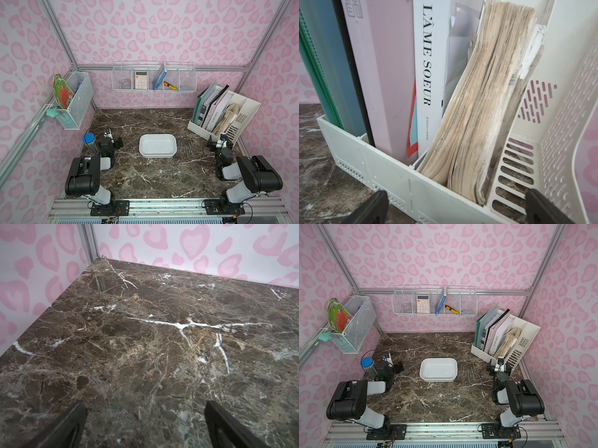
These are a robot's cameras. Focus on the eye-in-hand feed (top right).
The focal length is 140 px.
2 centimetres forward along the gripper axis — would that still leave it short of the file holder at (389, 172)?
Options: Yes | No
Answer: Yes
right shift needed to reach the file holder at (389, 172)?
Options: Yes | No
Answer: No
